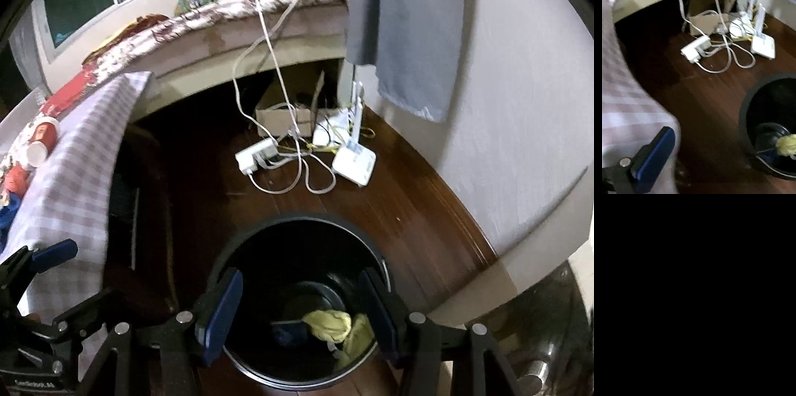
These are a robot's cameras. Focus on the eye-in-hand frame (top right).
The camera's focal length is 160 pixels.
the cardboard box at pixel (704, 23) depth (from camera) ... 71 centimeters
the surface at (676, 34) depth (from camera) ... 81 centimeters
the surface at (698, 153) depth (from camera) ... 50 centimeters
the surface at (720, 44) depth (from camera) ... 72 centimeters
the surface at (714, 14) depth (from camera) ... 74 centimeters
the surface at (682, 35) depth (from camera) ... 80 centimeters
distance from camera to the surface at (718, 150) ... 50 centimeters
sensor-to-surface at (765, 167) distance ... 23 centimeters
